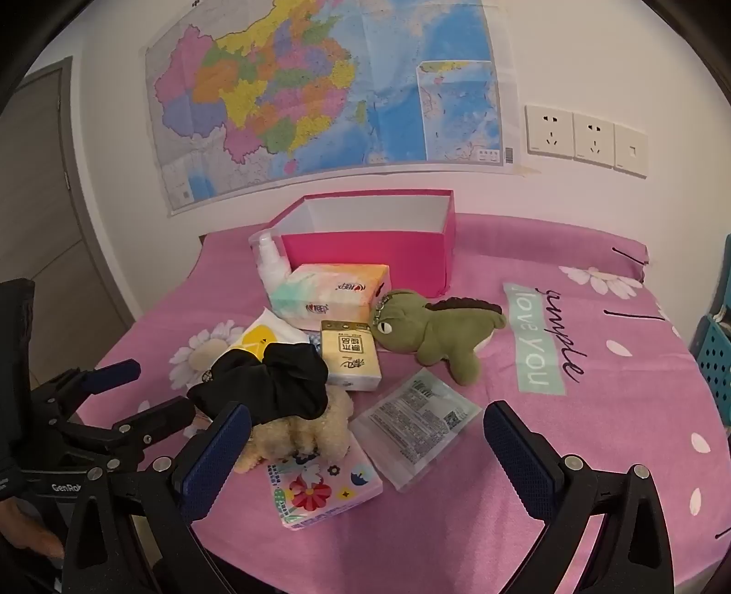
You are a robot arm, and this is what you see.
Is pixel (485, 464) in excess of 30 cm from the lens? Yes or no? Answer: no
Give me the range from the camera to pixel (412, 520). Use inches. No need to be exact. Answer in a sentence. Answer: Pixel (412, 520) sits 6 in from the camera.
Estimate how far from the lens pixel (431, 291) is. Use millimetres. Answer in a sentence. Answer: The camera is separated from pixel (431, 291) by 358 mm.
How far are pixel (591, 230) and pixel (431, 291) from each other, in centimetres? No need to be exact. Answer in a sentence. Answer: Measured in 3D, the distance from pixel (591, 230) to pixel (431, 291) is 35 cm.
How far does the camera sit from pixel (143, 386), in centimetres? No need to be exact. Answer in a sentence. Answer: The estimated depth of pixel (143, 386) from the camera is 29 cm.
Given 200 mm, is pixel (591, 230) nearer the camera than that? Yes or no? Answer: no
